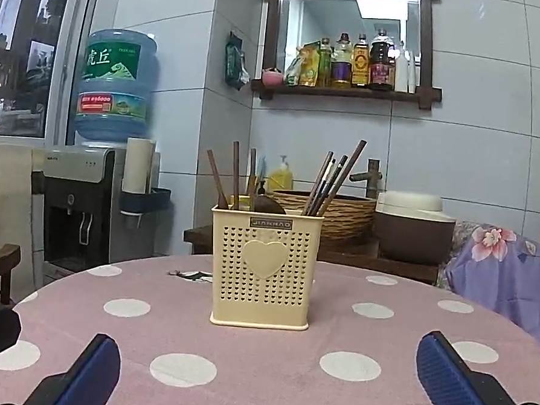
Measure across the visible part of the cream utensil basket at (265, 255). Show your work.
True size ≈ 12.9 cm
Opposite edges: (213, 266), (313, 274)
Size in pixels = √((313 - 213)² + (274 - 266)²) = 100 px
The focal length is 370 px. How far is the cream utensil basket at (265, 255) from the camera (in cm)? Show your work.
Distance from the camera = focal length · true size / size in pixels = 370 · 12.9 / 100 = 47.7 cm
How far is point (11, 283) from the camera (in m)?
1.05
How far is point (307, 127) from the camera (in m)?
1.48
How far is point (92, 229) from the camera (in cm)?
107.4
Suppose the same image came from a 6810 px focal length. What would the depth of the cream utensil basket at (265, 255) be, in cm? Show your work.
Distance from the camera = focal length · true size / size in pixels = 6810 · 12.9 / 100 = 878.5 cm
